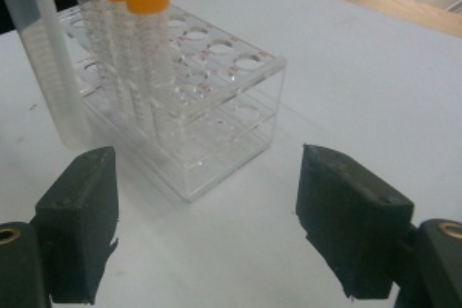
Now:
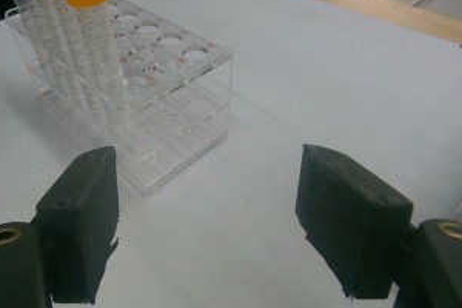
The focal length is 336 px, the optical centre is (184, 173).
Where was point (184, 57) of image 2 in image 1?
[235, 66]
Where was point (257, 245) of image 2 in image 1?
[304, 260]
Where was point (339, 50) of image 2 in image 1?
[385, 59]
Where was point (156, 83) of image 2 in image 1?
[210, 92]
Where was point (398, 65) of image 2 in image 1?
[448, 77]
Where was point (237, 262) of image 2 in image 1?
[284, 277]
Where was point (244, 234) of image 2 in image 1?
[289, 248]
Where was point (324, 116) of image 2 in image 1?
[370, 128]
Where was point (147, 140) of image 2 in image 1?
[192, 148]
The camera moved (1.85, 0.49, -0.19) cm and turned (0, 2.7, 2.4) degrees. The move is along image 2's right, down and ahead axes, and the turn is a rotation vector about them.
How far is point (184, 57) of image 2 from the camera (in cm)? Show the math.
Same point in image 1: (235, 66)
Lens distortion: small
Corrected for the turn = (235, 66) rotated by (0, -2.7, -2.4) degrees = (214, 65)
Parallax in x = 214 - 184 = 30 px
Pixels from centre = 214 - 184 = 30 px
Depth = (focal length · move right - pixels from centre · move ahead) / parallax = (336 · 1.85 - 30 · (-0.19)) / 30 = (621.6 - (-5.7)) / 30 = 627.3 / 30 = 20.9 cm
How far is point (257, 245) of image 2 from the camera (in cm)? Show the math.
Same point in image 1: (304, 260)
Lens distortion: small
Corrected for the turn = (304, 260) rotated by (0, -2.7, -2.4) degrees = (290, 254)
Parallax in x = 290 - 257 = 33 px
Pixels from centre = 290 - 184 = 106 px
Depth = (focal length · move right - pixels from centre · move ahead) / parallax = (336 · 1.85 - 106 · (-0.19)) / 33 = (621.6 - (-20.14)) / 33 = 641.74 / 33 = 19.4 cm
